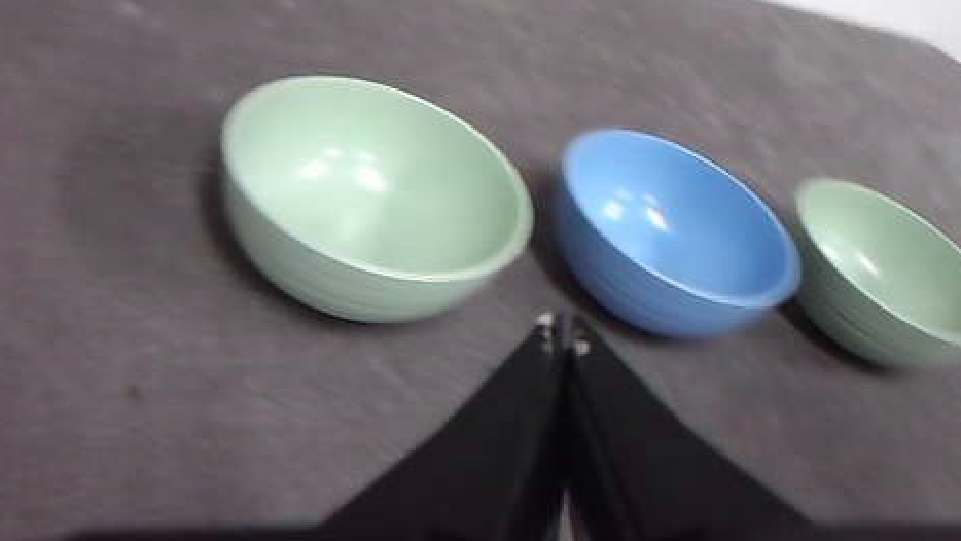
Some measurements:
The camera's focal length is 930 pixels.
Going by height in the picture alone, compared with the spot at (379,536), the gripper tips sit higher.
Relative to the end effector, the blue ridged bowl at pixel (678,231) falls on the right.
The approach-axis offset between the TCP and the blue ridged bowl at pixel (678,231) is 14.9in.
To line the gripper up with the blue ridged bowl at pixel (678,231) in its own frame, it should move 2.6in to the right and 6.2in down.
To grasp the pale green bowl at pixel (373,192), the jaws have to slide left.
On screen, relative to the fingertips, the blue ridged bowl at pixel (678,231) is higher.
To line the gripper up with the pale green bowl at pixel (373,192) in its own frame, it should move 3.7in to the left and 4.1in down.
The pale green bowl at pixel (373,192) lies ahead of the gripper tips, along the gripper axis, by 12.2in.
